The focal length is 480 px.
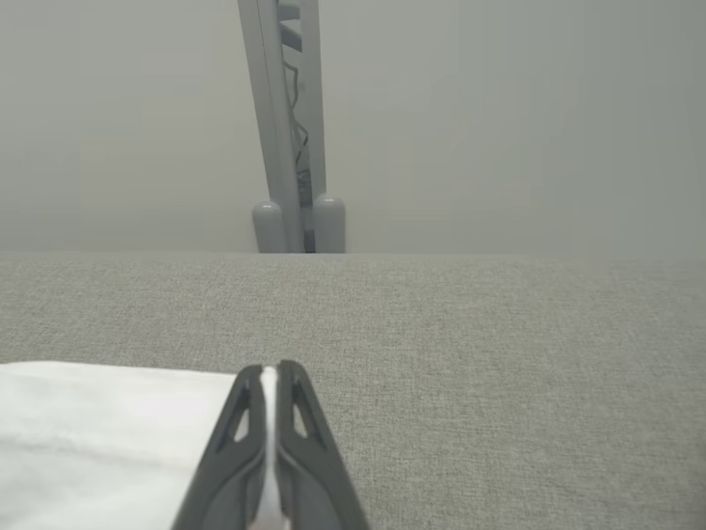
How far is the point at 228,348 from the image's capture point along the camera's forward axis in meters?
0.239

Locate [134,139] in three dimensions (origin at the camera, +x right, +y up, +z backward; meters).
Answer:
(-0.248, 0.145, -0.516)

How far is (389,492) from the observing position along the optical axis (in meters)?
0.184

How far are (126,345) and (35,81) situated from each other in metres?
0.406

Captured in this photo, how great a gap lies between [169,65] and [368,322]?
1.202 ft

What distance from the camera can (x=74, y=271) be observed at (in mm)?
298

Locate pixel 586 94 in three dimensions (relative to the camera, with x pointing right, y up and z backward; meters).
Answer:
(0.215, 0.158, -0.496)

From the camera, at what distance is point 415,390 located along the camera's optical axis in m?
0.225

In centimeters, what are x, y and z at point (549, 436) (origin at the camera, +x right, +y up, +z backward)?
(8.1, -7.2, -21.0)

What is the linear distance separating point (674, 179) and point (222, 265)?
483mm

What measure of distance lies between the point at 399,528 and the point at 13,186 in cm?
62.8

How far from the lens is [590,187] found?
559 mm

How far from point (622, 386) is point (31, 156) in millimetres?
620

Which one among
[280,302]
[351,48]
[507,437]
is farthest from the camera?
[351,48]

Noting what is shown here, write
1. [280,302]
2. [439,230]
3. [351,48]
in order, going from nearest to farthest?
[280,302] → [351,48] → [439,230]

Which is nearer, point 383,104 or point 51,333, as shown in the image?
point 51,333

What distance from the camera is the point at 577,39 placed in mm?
466

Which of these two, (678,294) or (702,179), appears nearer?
(678,294)

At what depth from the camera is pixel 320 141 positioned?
0.539m

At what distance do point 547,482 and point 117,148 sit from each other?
52.6cm

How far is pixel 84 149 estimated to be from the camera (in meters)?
0.523

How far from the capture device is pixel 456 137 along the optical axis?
1.742ft

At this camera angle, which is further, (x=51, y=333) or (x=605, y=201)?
(x=605, y=201)
